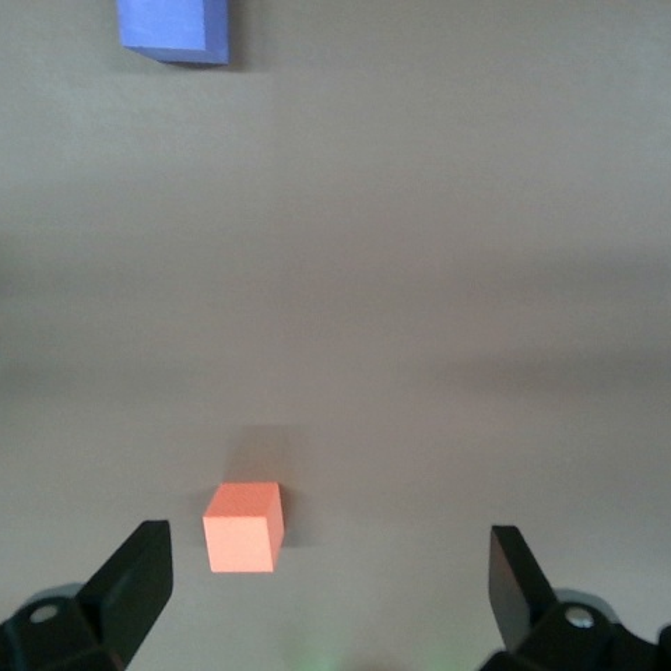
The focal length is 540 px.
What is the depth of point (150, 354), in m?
0.514
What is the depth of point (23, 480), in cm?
56.0
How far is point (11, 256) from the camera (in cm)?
48.6
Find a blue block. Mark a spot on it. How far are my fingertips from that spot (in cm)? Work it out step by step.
Where the fingertips would meet: at (335, 534), depth ≈ 16.4 cm
Blue block: at (174, 31), depth ≈ 37.1 cm
Forward = object depth - fingertip depth = 37.1 - 16.4 = 20.7 cm
Right of the fingertips ≈ -12.6 cm
Down from the fingertips ≈ -27.2 cm
Total distance = sqrt(forward^2 + right^2 + down^2) = sqrt(20.7^2 + (-12.6)^2 + (-27.2)^2) = 36.4 cm
